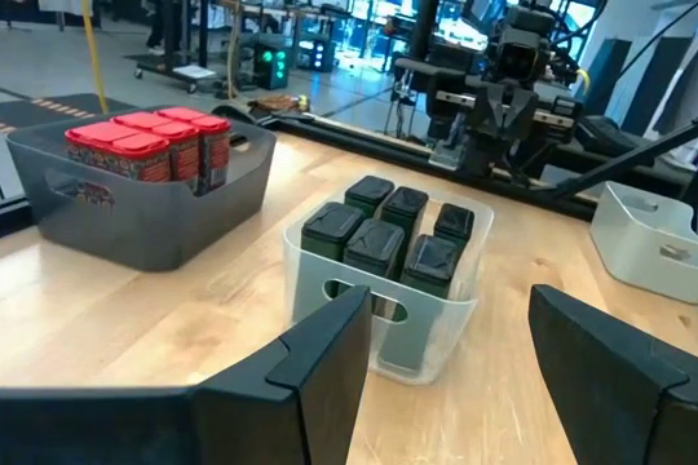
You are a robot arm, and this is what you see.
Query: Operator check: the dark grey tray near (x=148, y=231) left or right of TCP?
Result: Left.
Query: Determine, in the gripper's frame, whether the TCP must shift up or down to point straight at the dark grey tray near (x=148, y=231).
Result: It's down.
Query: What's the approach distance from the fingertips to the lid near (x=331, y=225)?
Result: 183 mm or so.
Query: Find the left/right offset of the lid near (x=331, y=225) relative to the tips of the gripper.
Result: It comes to 64 mm to the left.
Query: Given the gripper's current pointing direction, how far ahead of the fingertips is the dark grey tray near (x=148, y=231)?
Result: Around 202 mm to go.
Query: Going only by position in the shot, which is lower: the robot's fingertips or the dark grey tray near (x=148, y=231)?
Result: The robot's fingertips are lower in the shot.
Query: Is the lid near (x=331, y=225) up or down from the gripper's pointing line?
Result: The gripper should go down.
